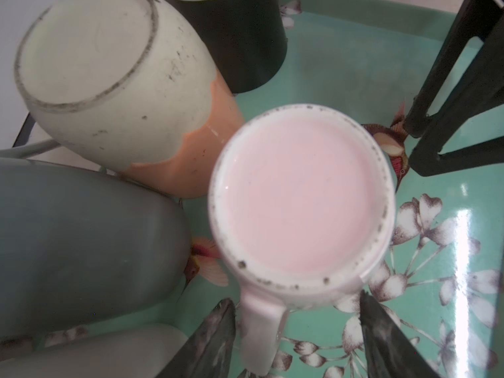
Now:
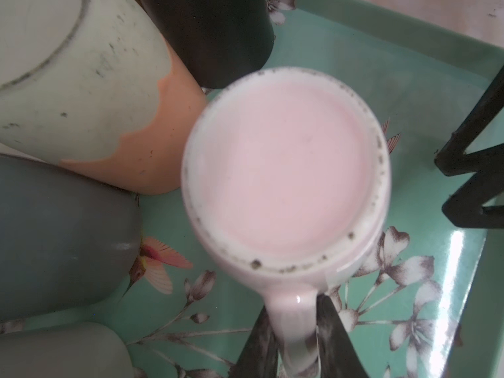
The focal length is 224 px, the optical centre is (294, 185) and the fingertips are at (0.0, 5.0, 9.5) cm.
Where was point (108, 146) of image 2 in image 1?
[173, 146]
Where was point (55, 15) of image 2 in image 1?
[131, 32]
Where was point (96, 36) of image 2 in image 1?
[167, 46]
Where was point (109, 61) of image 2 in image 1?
[178, 66]
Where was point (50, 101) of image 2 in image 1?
[134, 106]
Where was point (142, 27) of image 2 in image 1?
[195, 36]
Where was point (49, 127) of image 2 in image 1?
[131, 131]
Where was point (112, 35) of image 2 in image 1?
[178, 43]
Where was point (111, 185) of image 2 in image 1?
[160, 191]
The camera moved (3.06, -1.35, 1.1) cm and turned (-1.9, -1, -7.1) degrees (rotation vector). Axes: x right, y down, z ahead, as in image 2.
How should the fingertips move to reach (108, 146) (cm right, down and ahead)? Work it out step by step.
Same point in image 1: (173, 146)
Lens distortion: small
Without the rotation = (173, 146) rotated by (1.9, 1, 7.1) degrees = (183, 124)
Shift in x = 183 - 108 = 75 px
Pixels from centre = 183 - 294 = -111 px
Depth = (focal length · move right - pixels from centre · move ahead) / shift = (224 · 3.06 - (-111) · 1.1) / 75 = (685.44 - (-122.1)) / 75 = 807.54 / 75 = 10.8 cm
Right of the camera ≈ -9.0 cm
Down from the camera ≈ -1.7 cm
Offset = (right, down, depth) - fingertips = (-9.0, -1.7, 10.8) - (0.0, 5.0, 9.5) = (-9.0, -6.7, 1.3) cm
If I closed now, would that point be between the fingertips? no
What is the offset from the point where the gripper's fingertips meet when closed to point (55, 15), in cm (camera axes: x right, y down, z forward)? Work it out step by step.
Same point in image 1: (131, 32)
Lens distortion: small
Without the rotation = (131, 32) rotated by (1.9, 1, 7.1) degrees = (154, 4)
Shift in x = 154 - 55 = 99 px
Pixels from centre = 154 - 294 = -140 px
Depth = (focal length · move right - pixels from centre · move ahead) / shift = (224 · 3.06 - (-140) · 1.1) / 99 = (685.44 - (-154)) / 99 = 839.44 / 99 = 8.5 cm
Right of the camera ≈ -9.1 cm
Down from the camera ≈ -6.1 cm
Offset = (right, down, depth) - fingertips = (-9.1, -6.1, 8.5) - (0.0, 5.0, 9.5) = (-9.1, -11.1, -1.0) cm
If I closed now, would that point be between the fingertips? no
